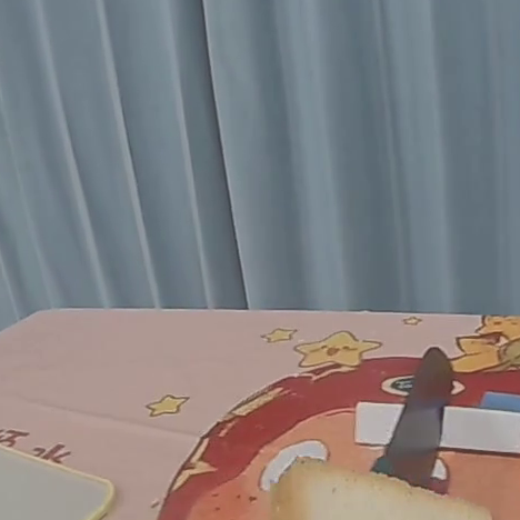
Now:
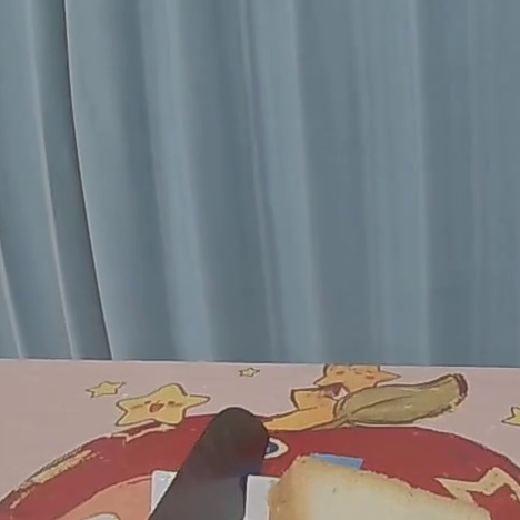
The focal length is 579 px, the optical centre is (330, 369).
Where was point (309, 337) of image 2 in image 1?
[441, 295]
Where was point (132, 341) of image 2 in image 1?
[269, 296]
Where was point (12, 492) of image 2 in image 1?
[218, 423]
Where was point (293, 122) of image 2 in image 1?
[428, 85]
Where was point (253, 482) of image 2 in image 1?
[450, 413]
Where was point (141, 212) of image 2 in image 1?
[279, 173]
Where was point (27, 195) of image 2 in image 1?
[166, 157]
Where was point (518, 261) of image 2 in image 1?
out of view
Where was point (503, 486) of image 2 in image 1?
out of view
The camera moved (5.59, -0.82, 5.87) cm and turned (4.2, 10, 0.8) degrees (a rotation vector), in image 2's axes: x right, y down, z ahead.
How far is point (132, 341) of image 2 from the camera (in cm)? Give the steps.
In image 1: (269, 296)
Lens distortion: too large to triangulate
Estimated depth ≈ 113.9 cm
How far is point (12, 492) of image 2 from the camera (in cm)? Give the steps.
In image 1: (218, 423)
Lens distortion: too large to triangulate
Estimated depth ≈ 36.9 cm
